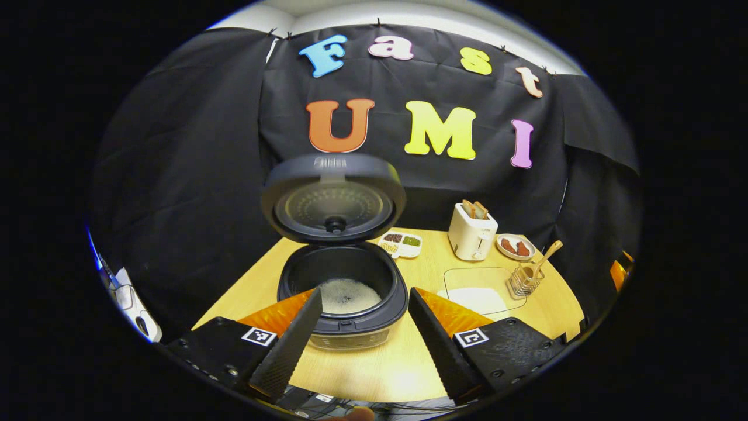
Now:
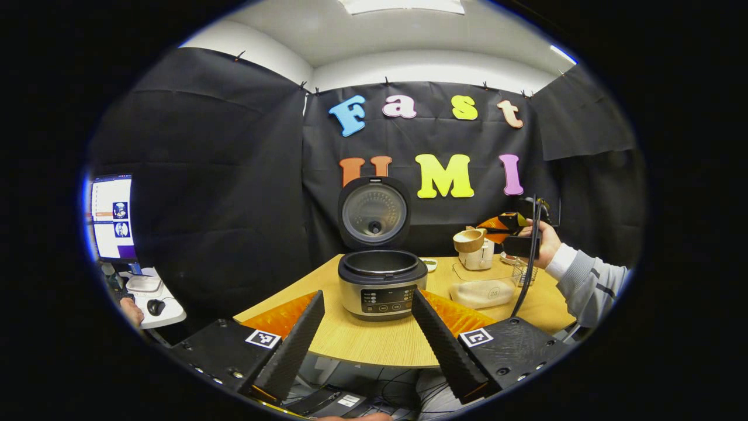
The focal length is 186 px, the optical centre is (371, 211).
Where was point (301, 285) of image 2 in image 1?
[258, 275]
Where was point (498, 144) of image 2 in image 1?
[512, 107]
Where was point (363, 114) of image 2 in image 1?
[343, 54]
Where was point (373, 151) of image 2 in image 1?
[351, 93]
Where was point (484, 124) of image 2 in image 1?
[498, 83]
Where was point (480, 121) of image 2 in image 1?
[494, 79]
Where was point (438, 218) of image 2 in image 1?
[428, 180]
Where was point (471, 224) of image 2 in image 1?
[469, 193]
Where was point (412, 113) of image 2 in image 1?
[408, 55]
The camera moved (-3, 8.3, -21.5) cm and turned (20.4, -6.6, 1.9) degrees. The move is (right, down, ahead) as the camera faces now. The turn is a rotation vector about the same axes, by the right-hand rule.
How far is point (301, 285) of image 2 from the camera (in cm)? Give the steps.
Match in image 1: (258, 275)
Lens distortion: too large to triangulate
Depth ≈ 62.3 cm
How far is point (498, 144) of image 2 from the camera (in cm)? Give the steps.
Match in image 1: (512, 107)
Lens distortion: too large to triangulate
Depth ≈ 89.5 cm
